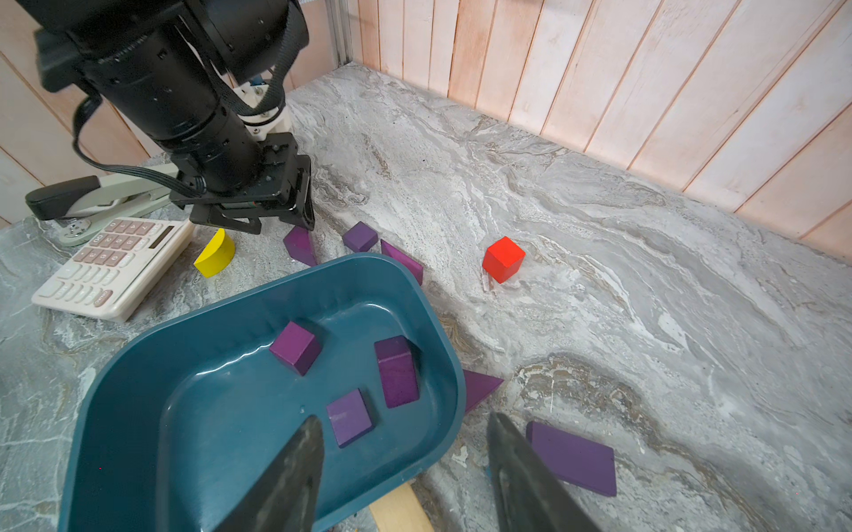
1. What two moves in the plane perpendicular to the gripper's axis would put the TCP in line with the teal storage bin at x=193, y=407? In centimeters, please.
19.0 cm to the left; 13.6 cm down
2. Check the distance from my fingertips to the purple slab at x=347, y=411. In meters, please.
0.171 m
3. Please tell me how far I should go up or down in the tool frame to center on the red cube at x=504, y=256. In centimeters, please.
4.9 cm down
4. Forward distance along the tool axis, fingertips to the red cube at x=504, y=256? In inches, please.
8.9 in
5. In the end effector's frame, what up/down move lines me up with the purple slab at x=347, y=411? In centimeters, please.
12.4 cm down
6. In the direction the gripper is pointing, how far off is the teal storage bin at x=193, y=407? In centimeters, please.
11.7 cm
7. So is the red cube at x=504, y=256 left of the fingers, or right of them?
right
